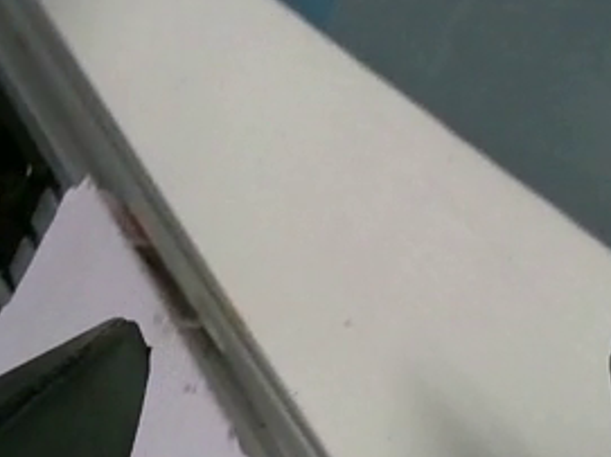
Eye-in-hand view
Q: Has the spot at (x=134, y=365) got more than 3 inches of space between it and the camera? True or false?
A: True.
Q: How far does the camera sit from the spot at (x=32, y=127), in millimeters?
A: The depth is 450 millimeters.
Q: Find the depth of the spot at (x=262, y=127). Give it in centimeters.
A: Close to 32.6 centimeters.
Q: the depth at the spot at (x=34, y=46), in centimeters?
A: 45.7 centimeters from the camera.
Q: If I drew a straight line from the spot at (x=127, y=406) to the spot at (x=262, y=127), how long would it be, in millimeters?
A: Approximately 192 millimeters.
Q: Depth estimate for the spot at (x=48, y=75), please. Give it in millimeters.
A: 445 millimeters from the camera.
